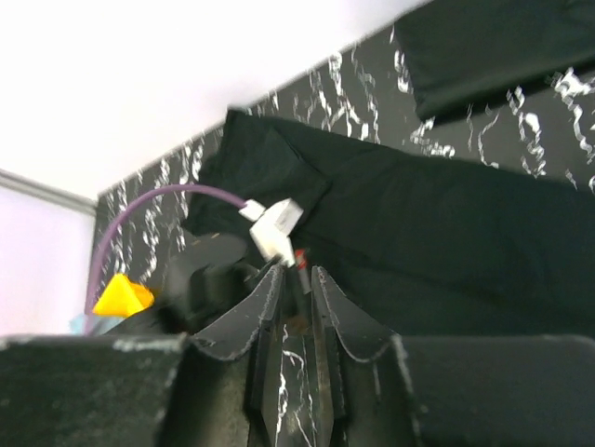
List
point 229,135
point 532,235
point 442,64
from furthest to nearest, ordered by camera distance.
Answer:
point 229,135 → point 442,64 → point 532,235

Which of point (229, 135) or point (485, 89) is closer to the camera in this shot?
point (485, 89)

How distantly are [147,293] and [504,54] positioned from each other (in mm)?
707

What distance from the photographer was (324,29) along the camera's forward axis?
1.990 feet

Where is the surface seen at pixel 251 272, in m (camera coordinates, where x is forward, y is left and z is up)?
(0.366, 0.050, -0.045)

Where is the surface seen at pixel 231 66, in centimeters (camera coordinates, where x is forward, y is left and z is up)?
(65.2, 12.5, 28.9)

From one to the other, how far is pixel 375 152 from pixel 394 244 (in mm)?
148

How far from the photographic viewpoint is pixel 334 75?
2.101 ft

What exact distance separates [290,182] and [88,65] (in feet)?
1.287

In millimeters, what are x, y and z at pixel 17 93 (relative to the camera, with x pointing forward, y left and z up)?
(635, 501, 236)

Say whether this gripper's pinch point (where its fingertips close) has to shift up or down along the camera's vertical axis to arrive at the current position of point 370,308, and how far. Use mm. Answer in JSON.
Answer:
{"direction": "down", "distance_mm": 87}

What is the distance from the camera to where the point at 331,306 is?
0.324 ft

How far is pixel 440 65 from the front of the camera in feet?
1.677

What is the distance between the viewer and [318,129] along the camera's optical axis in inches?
24.45

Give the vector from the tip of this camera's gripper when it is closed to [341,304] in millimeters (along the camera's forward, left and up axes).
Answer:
(-45, -13, -3)

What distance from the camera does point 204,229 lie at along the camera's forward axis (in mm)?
699

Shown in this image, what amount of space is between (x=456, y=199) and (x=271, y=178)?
1.019 feet

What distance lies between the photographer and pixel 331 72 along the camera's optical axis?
64.8 cm

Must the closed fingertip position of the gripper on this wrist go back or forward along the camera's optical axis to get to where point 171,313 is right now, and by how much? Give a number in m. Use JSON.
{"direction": "forward", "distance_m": 0.200}

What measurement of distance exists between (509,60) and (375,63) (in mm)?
209

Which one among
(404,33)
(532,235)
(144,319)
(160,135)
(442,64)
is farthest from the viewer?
(160,135)

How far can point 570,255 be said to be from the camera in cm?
37.8

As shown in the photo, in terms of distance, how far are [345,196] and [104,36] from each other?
17.74 inches

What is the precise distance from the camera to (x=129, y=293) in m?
0.672

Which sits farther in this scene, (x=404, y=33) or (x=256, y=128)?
(x=256, y=128)

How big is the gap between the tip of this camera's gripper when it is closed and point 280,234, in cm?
25.0

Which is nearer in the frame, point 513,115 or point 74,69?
point 513,115
